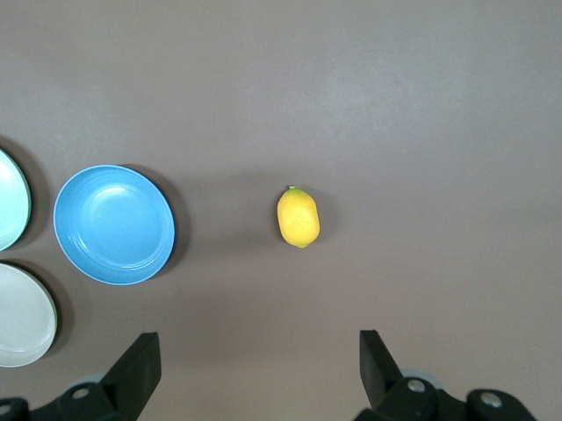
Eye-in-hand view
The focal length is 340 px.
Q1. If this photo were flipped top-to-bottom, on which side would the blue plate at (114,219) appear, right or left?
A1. Left.

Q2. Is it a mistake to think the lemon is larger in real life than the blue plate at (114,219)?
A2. Yes.

